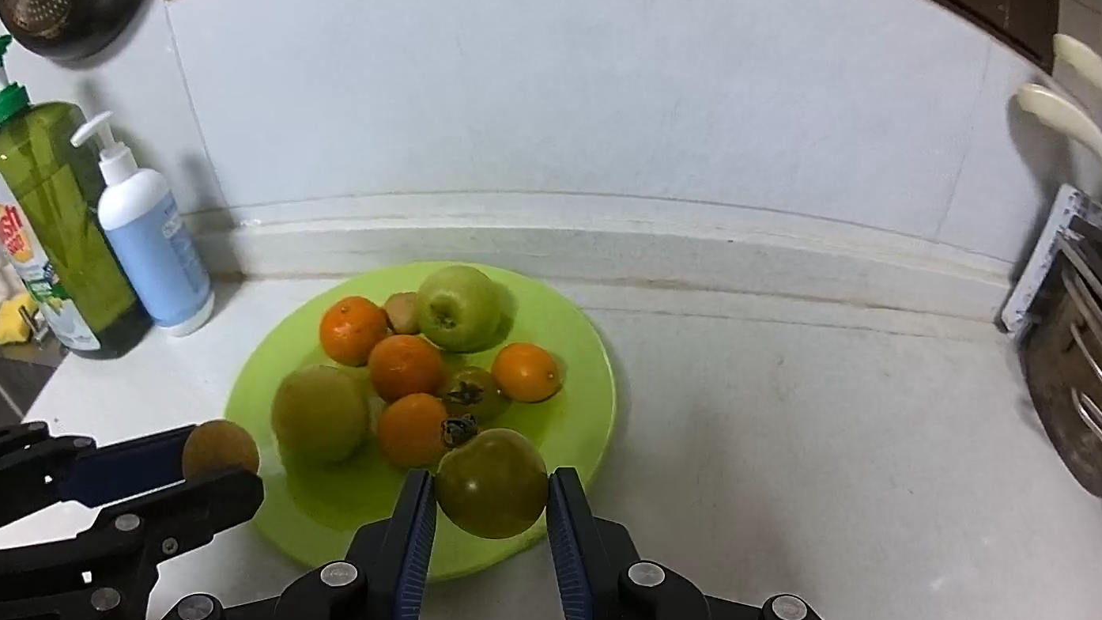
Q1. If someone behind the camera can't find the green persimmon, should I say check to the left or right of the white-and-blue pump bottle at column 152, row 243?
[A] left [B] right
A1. B

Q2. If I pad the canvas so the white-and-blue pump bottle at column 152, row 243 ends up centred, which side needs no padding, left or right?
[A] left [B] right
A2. B

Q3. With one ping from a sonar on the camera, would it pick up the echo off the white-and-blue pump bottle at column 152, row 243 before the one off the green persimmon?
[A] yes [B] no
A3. B

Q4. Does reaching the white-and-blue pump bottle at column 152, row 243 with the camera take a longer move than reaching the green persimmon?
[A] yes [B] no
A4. A

